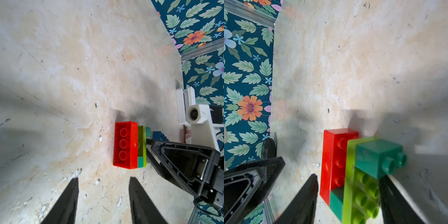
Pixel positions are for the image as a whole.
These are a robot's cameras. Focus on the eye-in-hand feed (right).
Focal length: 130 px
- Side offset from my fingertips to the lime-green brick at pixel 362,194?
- Should be 0.012 metres right.
